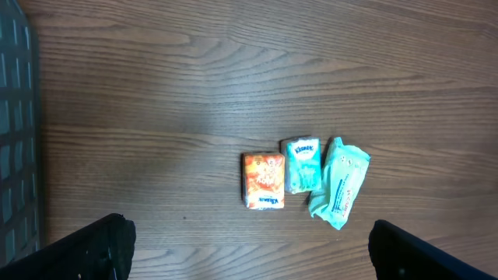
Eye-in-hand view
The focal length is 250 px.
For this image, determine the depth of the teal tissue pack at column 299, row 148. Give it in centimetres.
Looks like 34.0 centimetres.
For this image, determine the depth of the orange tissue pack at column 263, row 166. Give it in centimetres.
Looks like 32.8 centimetres.
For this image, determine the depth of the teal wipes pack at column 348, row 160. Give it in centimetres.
Looks like 36.8 centimetres.
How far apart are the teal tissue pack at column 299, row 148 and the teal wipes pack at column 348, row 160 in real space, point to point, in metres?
Approximately 0.084 metres.
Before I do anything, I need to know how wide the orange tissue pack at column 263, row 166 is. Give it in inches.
Maybe 2.1 inches.
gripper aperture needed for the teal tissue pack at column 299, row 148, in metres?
About 0.048 metres, judging by the image.
